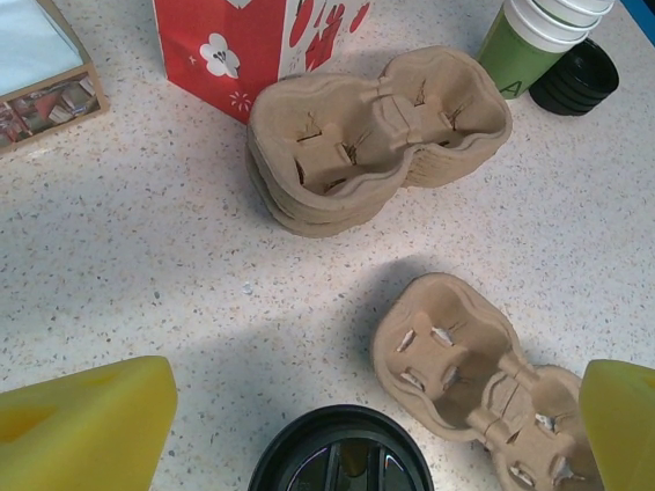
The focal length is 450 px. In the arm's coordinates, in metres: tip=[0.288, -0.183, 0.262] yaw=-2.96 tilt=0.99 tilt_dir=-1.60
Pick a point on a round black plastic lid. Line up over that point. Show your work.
Round black plastic lid: pixel (340, 448)
Where the gripper would land: (286, 420)
Gap right in the image ≈ 0.024 m
Gap up in the image ≈ -0.013 m
Image right, in the arm's axes = (cos(yaw), sin(yaw)) = (cos(-2.96), sin(-2.96)) = (-0.984, -0.181)
Image up, in the arm's axes = (-sin(yaw), cos(yaw)) = (0.181, -0.984)
Move = gap right × image right + gap up × image up = 0.024 × (-0.984, -0.181) + (-0.013) × (0.181, -0.984) = (-0.026, 0.008) m
Target = tip + move = (0.288, -0.183) + (-0.026, 0.008) = (0.262, -0.175) m
Length of the move = √((-0.026)² + 0.008²) = 0.027 m
Already lined up (within 0.02 m)? 0.027 ≥ 0.02, so no
